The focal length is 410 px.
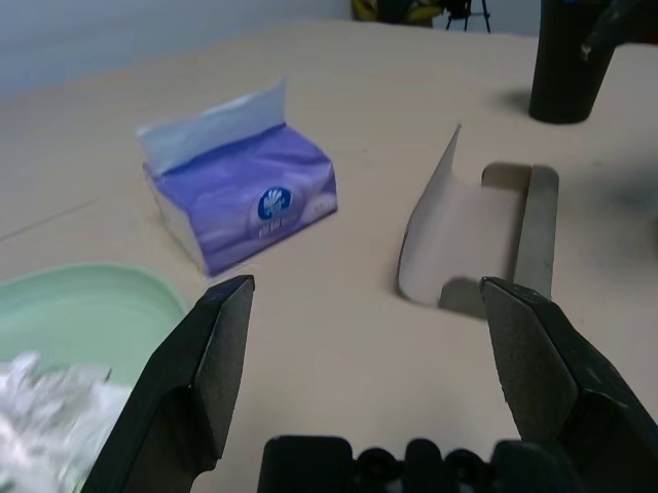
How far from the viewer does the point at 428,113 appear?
18.53 inches

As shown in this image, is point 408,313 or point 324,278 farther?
point 324,278

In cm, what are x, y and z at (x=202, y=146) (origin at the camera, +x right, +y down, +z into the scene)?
(-8.6, -7.0, 27.1)

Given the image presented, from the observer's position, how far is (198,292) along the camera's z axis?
27.1 cm

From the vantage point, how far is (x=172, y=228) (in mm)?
297

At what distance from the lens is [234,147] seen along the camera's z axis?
0.29 m

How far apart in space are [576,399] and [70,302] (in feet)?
0.86

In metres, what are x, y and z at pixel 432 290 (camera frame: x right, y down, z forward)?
(0.062, 0.024, 0.246)

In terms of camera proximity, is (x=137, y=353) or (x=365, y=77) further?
(x=365, y=77)

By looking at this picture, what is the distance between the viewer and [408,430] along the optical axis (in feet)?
0.60

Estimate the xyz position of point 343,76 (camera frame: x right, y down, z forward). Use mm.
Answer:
(22, -266, 616)

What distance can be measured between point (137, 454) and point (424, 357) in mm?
172

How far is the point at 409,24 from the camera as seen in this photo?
1545 mm

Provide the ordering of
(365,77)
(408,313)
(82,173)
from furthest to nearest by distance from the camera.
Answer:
(365,77) > (82,173) > (408,313)

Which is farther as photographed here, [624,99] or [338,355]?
[624,99]

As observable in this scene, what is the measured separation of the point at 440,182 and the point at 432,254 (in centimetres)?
6.2

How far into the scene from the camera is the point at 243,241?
0.28 meters

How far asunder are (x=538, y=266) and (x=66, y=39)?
4.478ft

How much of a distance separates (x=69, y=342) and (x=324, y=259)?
16.1cm

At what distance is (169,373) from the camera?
3.04 inches

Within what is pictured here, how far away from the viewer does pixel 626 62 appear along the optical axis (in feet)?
1.79

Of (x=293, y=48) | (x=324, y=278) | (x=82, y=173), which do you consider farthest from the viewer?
(x=293, y=48)

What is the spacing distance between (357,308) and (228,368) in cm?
15.5
